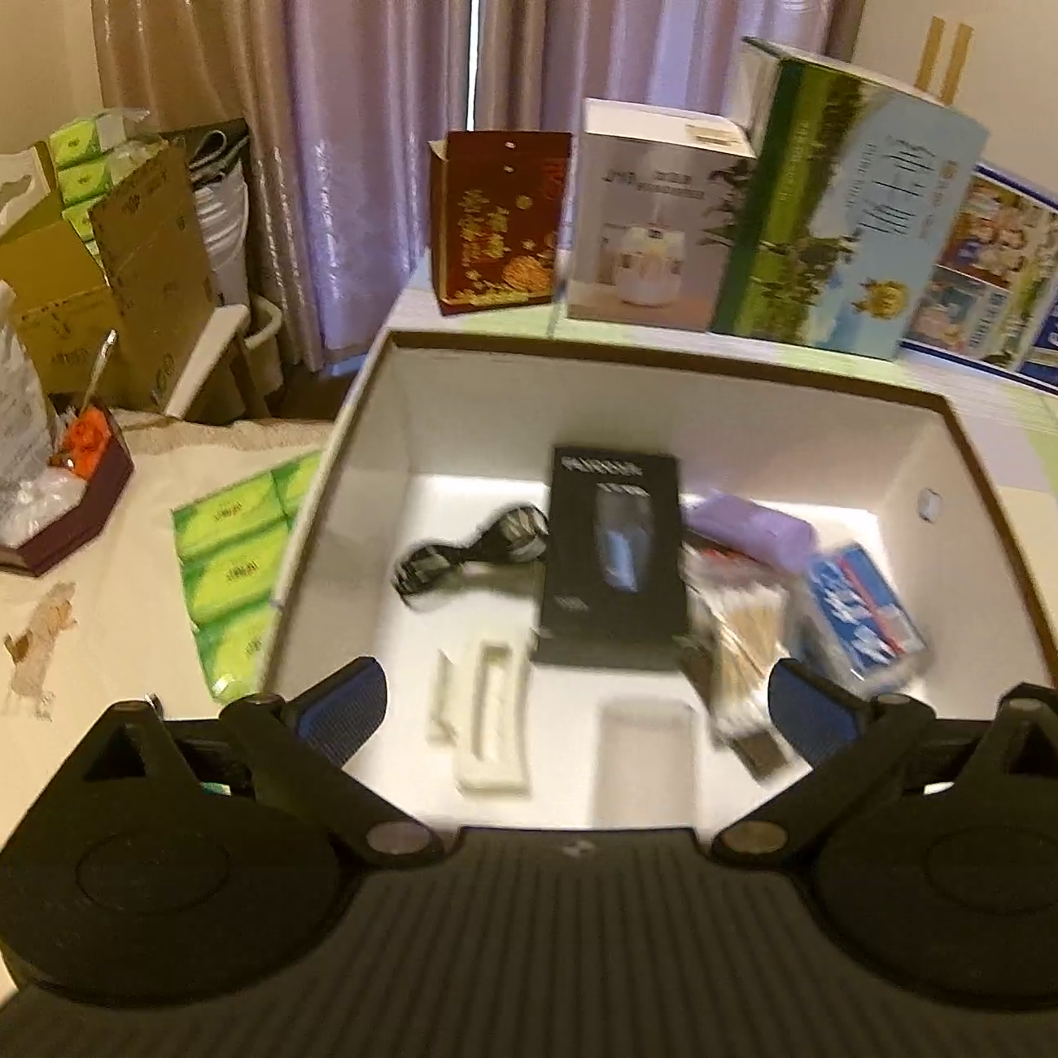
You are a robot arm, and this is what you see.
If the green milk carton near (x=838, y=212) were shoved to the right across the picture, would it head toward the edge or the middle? the edge
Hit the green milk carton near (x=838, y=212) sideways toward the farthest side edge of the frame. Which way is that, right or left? left
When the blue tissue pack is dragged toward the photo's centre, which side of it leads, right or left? left
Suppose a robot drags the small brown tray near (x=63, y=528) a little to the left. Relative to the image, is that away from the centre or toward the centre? away from the centre
